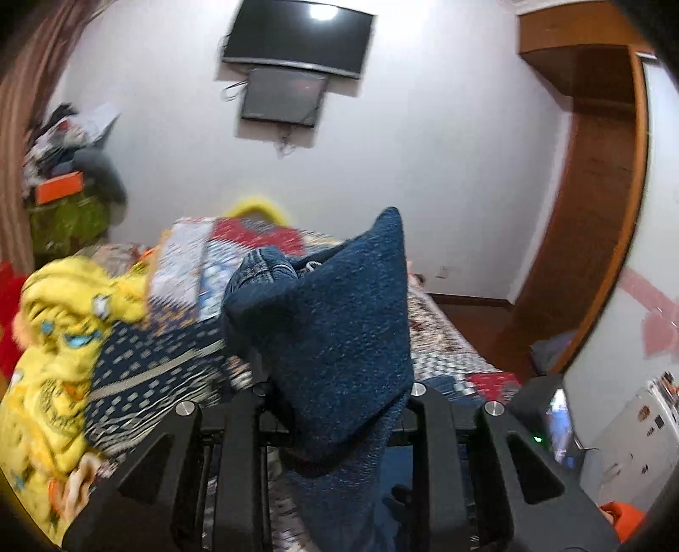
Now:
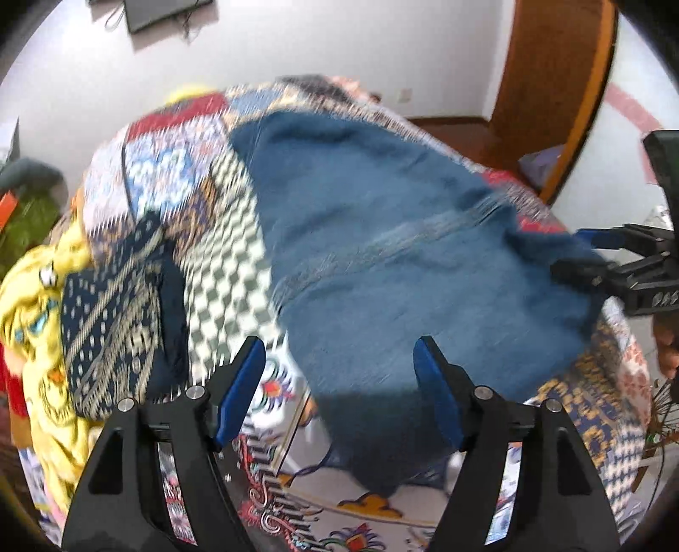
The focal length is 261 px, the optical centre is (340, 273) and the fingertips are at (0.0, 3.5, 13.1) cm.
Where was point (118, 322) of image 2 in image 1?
[170, 400]
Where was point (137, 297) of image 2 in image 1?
[194, 390]
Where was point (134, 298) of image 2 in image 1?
[190, 389]
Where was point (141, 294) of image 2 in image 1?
[200, 391]
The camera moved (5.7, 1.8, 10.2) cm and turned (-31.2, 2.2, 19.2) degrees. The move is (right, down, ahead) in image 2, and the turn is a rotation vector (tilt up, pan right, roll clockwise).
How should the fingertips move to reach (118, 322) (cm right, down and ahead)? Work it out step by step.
Same point in image 1: (170, 400)
Lens distortion: too large to triangulate
Depth ≈ 21.0 cm
Right of the camera ≈ -24.9 cm
Down from the camera ≈ 5.5 cm
From the fingertips = (right, down, depth) − fingertips = (-24.9, 5.5, 21.0) − (0.0, 3.5, 13.1) = (-24.9, 2.0, 7.9) cm
Between the fingers? no
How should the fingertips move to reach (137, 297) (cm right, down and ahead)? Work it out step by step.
Same point in image 1: (194, 390)
Lens distortion: too large to triangulate
Depth ≈ 22.4 cm
Right of the camera ≈ -22.4 cm
Down from the camera ≈ 2.6 cm
From the fingertips = (right, down, depth) − fingertips = (-22.4, 2.6, 22.4) − (0.0, 3.5, 13.1) = (-22.4, -0.9, 9.3) cm
Between the fingers? no
